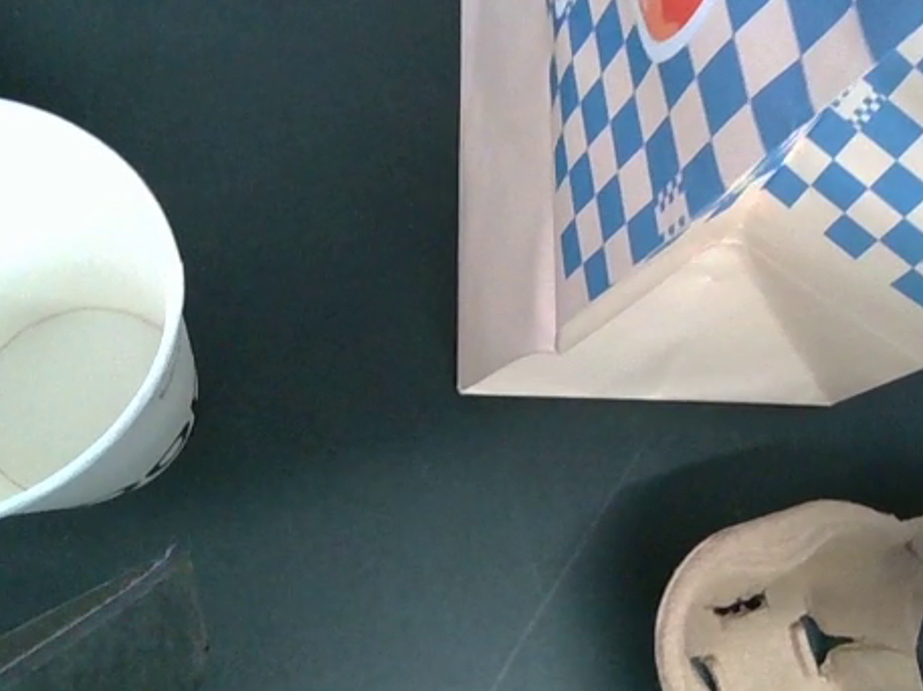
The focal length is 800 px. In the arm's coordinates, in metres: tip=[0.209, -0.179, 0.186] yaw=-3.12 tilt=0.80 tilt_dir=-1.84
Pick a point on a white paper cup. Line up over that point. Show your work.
White paper cup: pixel (33, 352)
Where the gripper would land: (413, 596)
Error right in the picture ≈ -0.122 m
Error up in the picture ≈ 0.071 m
Picture right, in the arm's axes = (cos(yaw), sin(yaw)) = (cos(-3.12), sin(-3.12)) = (-1.000, -0.022)
Picture up, in the arm's axes = (-sin(yaw), cos(yaw)) = (0.022, -1.000)
Move = error right · picture right + error up · picture up = -0.122 · (-1.000, -0.022) + 0.071 · (0.022, -1.000) = (0.124, -0.068) m
Target = tip + move = (0.209, -0.179) + (0.124, -0.068) = (0.333, -0.247) m
Distance to move = √(0.124² + (-0.068)²) = 0.141 m
Lined up already (within 0.02 m)? 0.141 ≥ 0.02, so no
